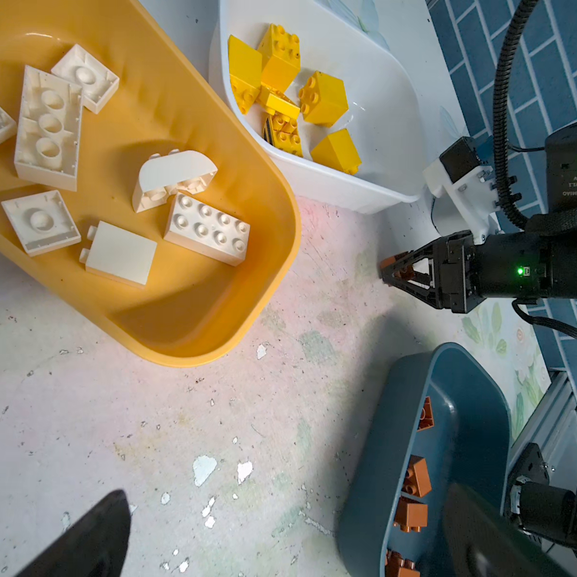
- Looking at this picture, how long is the small white brick seen at (207, 231), in cm? Round it. Number only.
= 6
- what depth is the small white brick seen at (207, 231) at
Report lengths in cm. Round it. Number only.
= 26
